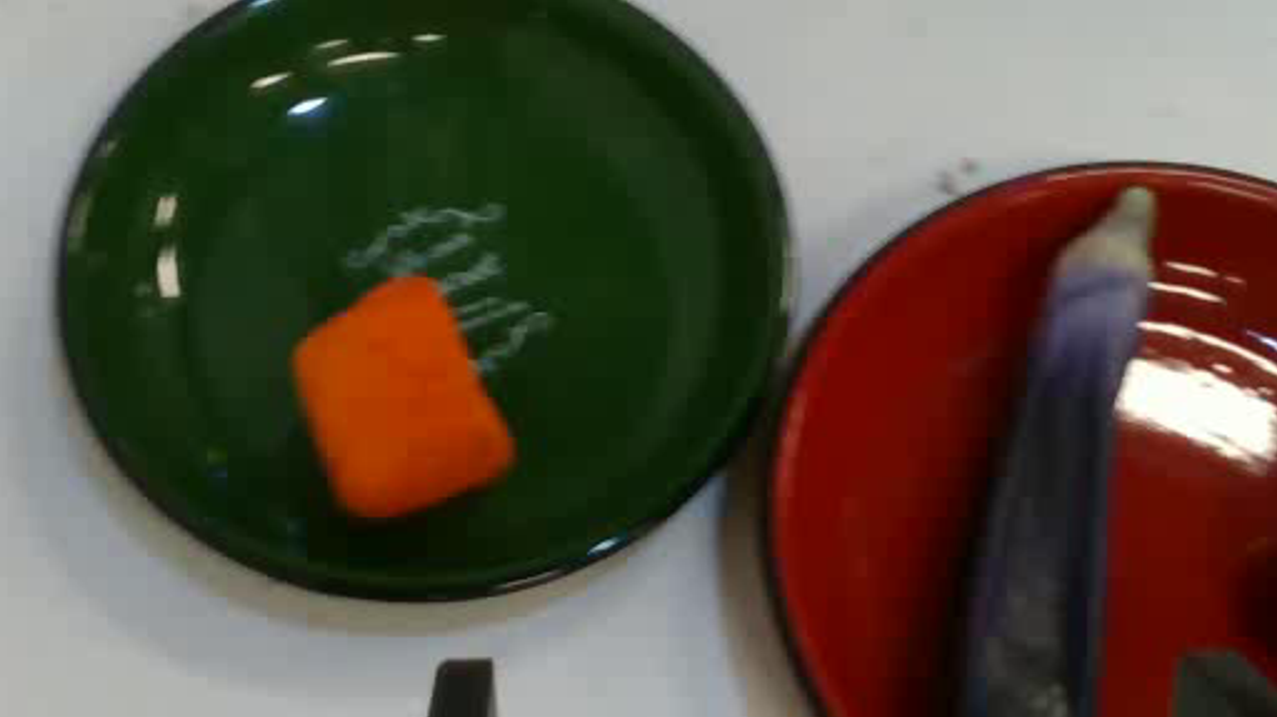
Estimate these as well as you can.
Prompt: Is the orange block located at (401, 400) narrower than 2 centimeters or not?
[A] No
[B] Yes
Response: A

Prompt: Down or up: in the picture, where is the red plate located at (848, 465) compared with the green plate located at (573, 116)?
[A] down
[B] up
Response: A

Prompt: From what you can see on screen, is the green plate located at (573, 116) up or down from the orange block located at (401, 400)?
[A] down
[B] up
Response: B

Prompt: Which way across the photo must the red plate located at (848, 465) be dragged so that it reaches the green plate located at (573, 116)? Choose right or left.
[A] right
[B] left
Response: B

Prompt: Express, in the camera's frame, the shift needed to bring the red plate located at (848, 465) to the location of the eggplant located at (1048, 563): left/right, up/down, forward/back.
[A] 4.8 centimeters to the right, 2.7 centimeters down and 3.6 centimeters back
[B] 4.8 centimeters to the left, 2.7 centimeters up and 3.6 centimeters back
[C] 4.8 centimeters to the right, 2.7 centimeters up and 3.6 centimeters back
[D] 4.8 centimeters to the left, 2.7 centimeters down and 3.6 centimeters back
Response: A

